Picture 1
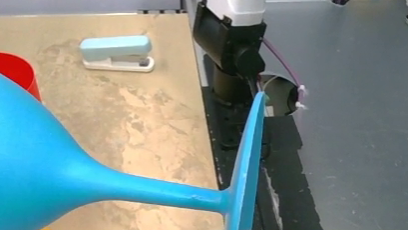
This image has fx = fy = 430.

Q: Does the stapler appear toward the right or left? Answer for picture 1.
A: Left.
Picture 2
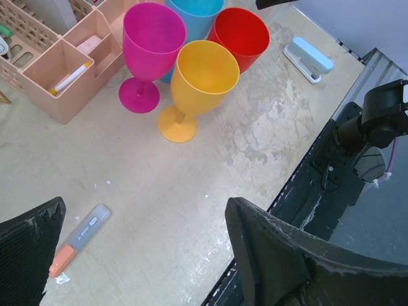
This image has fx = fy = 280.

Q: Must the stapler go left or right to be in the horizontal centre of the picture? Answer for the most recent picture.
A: Left.
